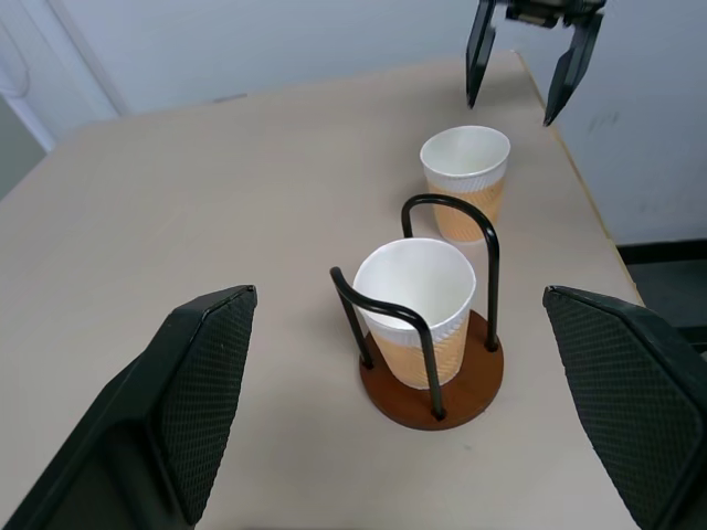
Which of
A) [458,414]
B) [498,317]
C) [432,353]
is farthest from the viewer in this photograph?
[498,317]

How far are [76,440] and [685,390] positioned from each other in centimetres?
8.5

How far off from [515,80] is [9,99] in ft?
3.337

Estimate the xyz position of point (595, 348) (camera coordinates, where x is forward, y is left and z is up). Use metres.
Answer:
(0.083, -0.047, -0.016)

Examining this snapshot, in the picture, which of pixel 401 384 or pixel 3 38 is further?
pixel 3 38

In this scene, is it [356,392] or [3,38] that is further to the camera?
[3,38]

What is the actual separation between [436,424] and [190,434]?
0.247 meters

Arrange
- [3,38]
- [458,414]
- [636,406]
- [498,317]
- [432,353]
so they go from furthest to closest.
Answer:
1. [3,38]
2. [498,317]
3. [458,414]
4. [432,353]
5. [636,406]

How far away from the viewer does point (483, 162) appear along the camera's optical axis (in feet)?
1.217

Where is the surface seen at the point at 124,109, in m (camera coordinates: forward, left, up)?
(0.953, 0.512, 0.348)

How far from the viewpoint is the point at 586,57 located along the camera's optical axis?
0.292 meters

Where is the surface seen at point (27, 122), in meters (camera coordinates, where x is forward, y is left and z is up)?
(0.943, 0.724, 0.319)

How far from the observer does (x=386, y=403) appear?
0.991 ft

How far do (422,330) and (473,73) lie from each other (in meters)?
0.215

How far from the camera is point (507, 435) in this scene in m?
0.278

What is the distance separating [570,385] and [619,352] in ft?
0.071

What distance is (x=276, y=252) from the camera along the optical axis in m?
0.436

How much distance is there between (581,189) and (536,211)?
2.01 inches

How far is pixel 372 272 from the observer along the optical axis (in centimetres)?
27.0

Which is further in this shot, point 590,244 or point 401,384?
point 590,244

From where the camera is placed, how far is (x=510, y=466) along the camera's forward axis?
10.43 inches

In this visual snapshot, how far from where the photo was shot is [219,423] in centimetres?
7.9

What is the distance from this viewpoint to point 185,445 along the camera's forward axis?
6.6 cm
